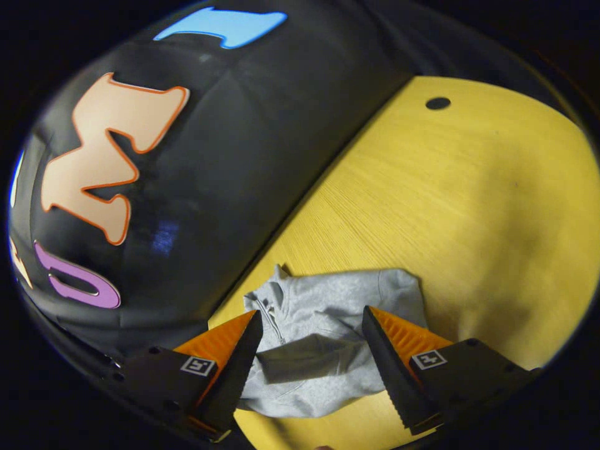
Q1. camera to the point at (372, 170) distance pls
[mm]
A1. 332 millimetres

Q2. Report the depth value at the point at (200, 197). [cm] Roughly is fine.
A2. 35 centimetres

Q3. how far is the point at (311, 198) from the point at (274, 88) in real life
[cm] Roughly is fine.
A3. 27 centimetres

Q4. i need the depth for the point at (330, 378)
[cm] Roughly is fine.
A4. 17 centimetres

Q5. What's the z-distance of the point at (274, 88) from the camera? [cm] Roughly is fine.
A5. 27 centimetres

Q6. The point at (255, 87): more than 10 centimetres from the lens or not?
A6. Yes

